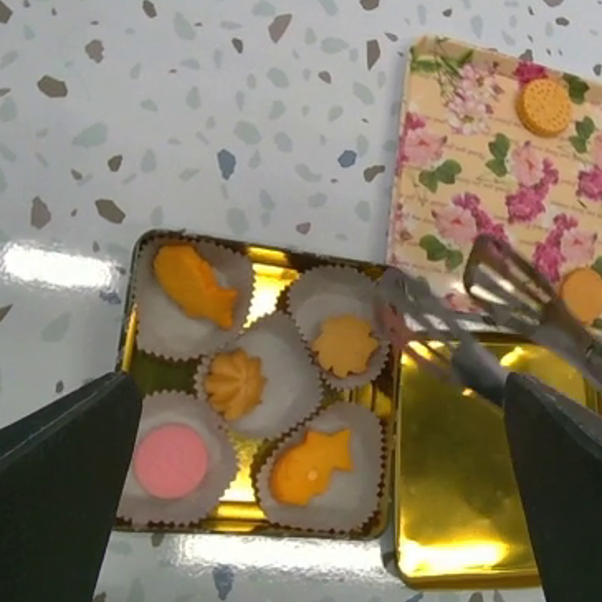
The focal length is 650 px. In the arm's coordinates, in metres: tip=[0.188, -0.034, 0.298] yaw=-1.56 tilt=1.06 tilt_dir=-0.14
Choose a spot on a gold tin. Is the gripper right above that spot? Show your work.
Gold tin: pixel (131, 324)
Going straight down, the gripper lands at: (218, 397)
Offset right in the image ≈ -0.054 m
Offset up in the image ≈ 0.043 m
Image right, in the arm's axes = (cos(yaw), sin(yaw)) = (cos(-1.56), sin(-1.56)) = (0.011, -1.000)
Image up, in the arm's axes = (-sin(yaw), cos(yaw)) = (1.000, 0.011)
Move = offset right · image right + offset up · image up = -0.054 · (0.011, -1.000) + 0.043 · (1.000, 0.011) = (0.042, 0.054) m
Target = tip + move = (0.188, -0.034) + (0.042, 0.054) = (0.230, 0.020) m
Distance to move = √(0.042² + 0.054²) = 0.068 m
Lined up (within 0.02 m)? 0.068 ≥ 0.02, so no
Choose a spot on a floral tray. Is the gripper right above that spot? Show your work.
Floral tray: pixel (452, 157)
Going straight down, the gripper lands at: (218, 397)
Offset right in the image ≈ 0.172 m
Offset up in the image ≈ 0.184 m
Image right, in the arm's axes = (cos(yaw), sin(yaw)) = (cos(-1.56), sin(-1.56)) = (0.011, -1.000)
Image up, in the arm's axes = (-sin(yaw), cos(yaw)) = (1.000, 0.011)
Move = offset right · image right + offset up · image up = 0.172 · (0.011, -1.000) + 0.184 · (1.000, 0.011) = (0.186, -0.170) m
Target = tip + move = (0.188, -0.034) + (0.186, -0.170) = (0.374, -0.204) m
Distance to move = √(0.186² + (-0.170)²) = 0.252 m
Lined up (within 0.02 m)? 0.252 ≥ 0.02, so no
